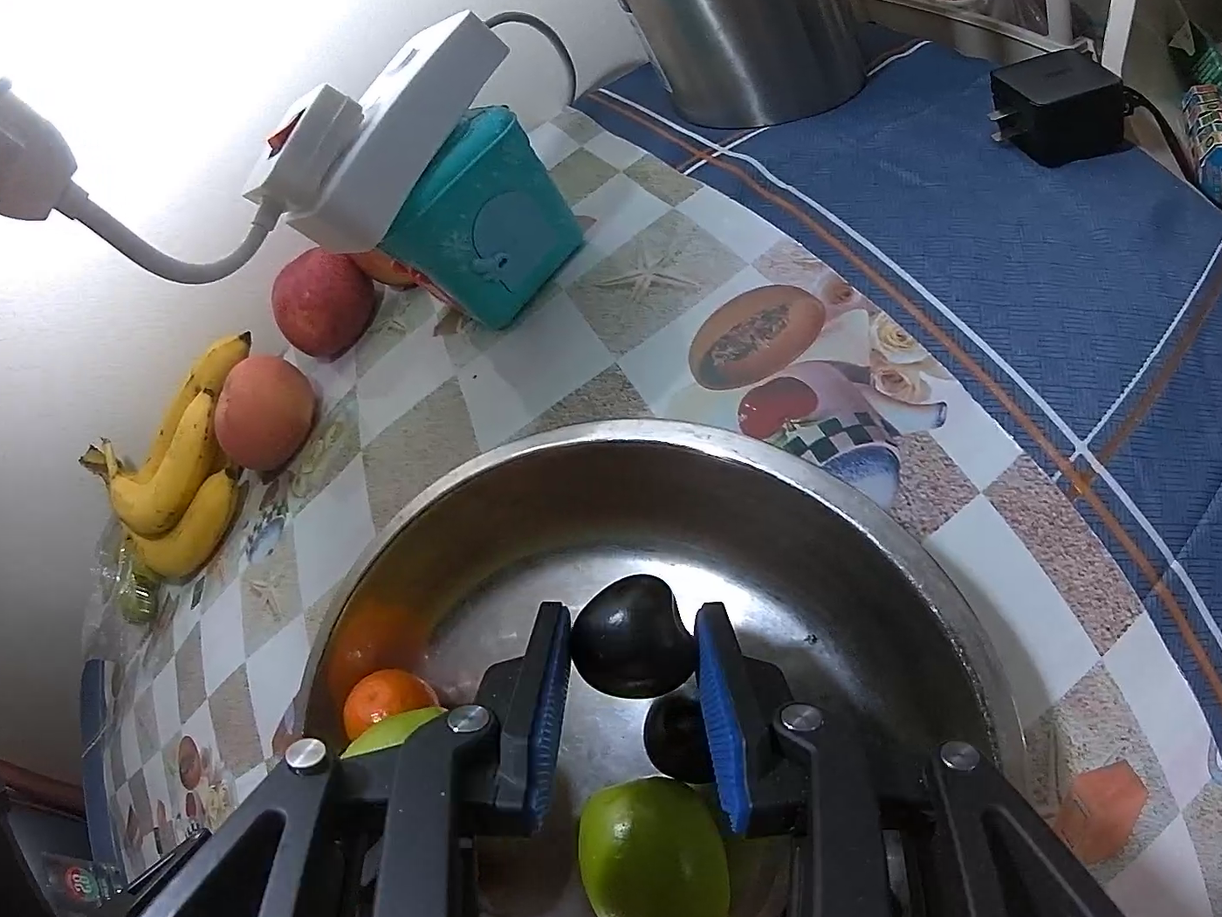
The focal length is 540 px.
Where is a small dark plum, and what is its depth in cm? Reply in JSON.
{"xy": [629, 643], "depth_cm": 11.3}
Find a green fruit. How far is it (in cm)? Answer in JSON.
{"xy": [654, 872], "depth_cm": 9.9}
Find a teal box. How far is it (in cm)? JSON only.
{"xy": [484, 221], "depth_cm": 20.4}
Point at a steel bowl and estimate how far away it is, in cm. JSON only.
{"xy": [828, 591], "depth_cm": 12.9}
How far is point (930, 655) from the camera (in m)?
0.101
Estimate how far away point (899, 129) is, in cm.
19.7
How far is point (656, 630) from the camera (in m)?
0.114
